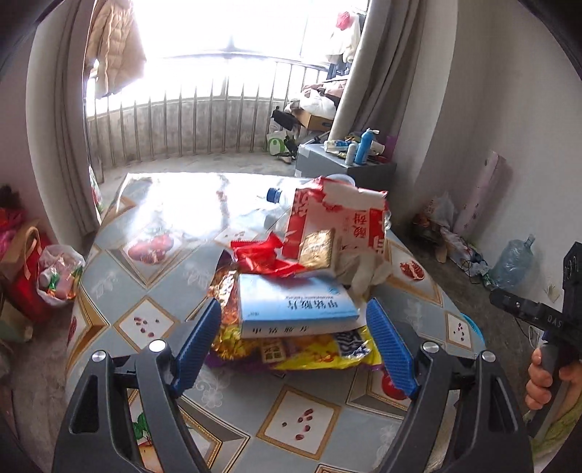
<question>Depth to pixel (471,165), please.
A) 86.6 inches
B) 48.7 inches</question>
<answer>B) 48.7 inches</answer>
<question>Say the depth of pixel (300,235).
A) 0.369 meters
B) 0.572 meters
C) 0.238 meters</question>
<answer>A) 0.369 meters</answer>
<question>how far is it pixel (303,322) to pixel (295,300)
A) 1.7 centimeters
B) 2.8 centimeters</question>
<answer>B) 2.8 centimeters</answer>
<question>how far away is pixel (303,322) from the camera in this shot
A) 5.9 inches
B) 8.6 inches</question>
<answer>B) 8.6 inches</answer>
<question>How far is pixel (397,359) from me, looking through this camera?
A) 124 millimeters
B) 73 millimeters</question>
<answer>B) 73 millimeters</answer>
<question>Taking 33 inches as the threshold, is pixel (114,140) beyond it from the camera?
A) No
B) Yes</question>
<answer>B) Yes</answer>
